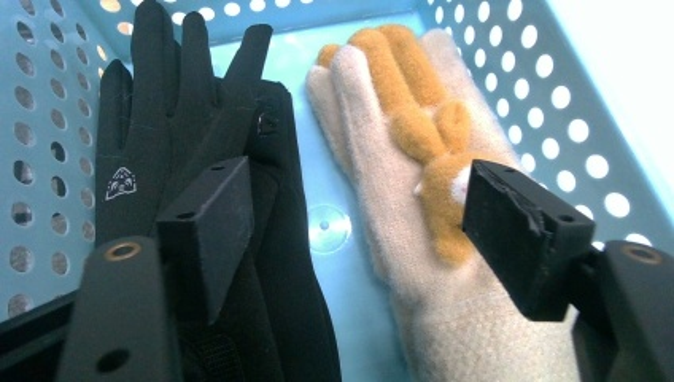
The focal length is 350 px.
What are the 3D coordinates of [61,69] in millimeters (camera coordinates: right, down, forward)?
(-124, -55, 154)

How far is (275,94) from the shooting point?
18.9 cm

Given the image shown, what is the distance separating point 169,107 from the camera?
0.17 meters

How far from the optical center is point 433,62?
18.0 centimetres

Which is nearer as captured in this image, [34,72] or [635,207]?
[635,207]

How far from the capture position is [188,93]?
0.578 feet

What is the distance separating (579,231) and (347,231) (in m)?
0.12

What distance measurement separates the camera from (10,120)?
121 millimetres

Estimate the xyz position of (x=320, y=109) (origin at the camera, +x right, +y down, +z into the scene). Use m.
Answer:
(-0.009, -0.046, 0.192)

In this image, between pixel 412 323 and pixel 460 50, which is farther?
pixel 460 50

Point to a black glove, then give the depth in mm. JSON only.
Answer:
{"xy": [159, 120], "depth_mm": 171}

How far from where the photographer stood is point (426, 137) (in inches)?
5.87

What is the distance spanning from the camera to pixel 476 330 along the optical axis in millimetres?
129

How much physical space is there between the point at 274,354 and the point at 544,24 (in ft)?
0.56

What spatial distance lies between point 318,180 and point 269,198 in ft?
0.11

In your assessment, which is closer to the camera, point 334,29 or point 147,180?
point 147,180

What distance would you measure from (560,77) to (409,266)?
0.10 m

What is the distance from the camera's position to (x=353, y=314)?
16.8 cm
